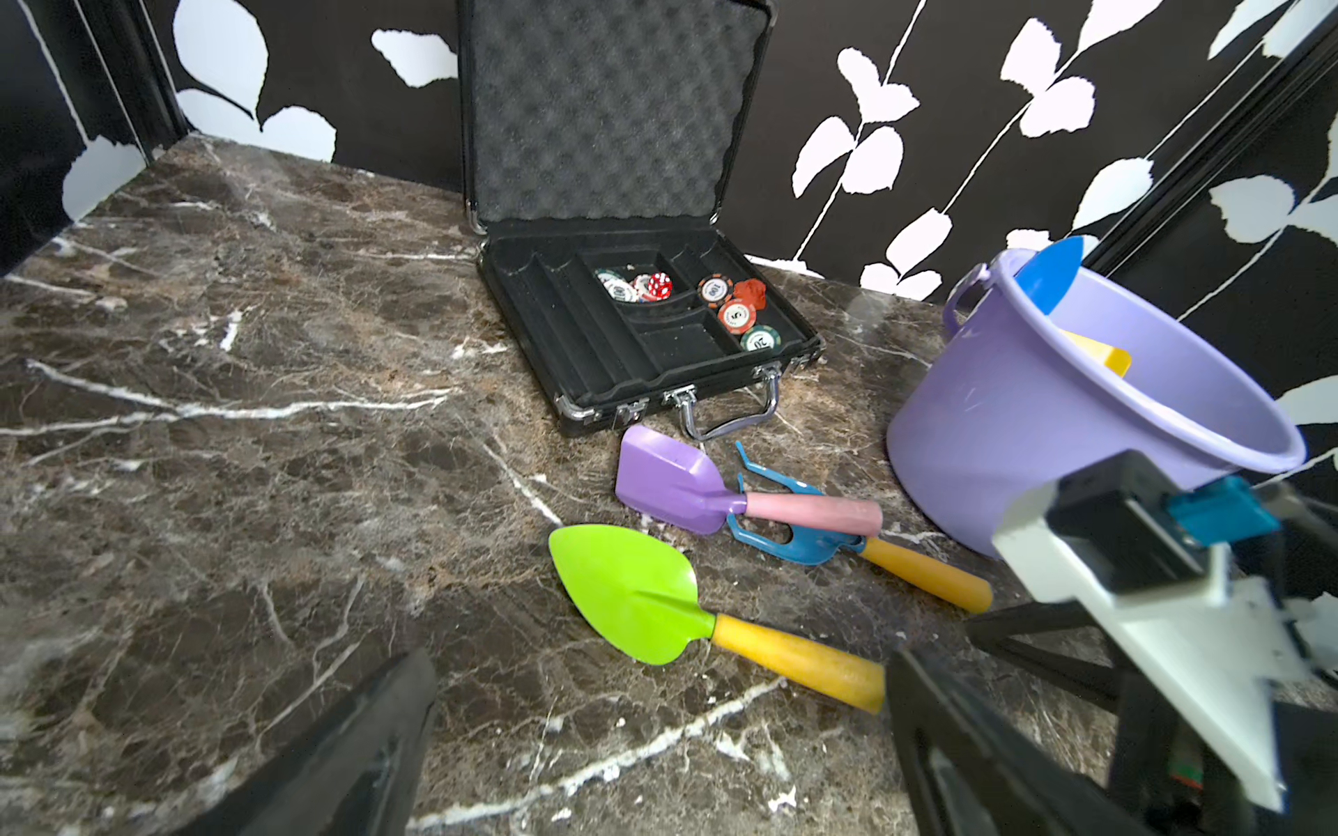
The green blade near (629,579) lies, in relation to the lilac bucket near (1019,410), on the left side of it in the image.
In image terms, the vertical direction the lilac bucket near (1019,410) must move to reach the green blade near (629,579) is down.
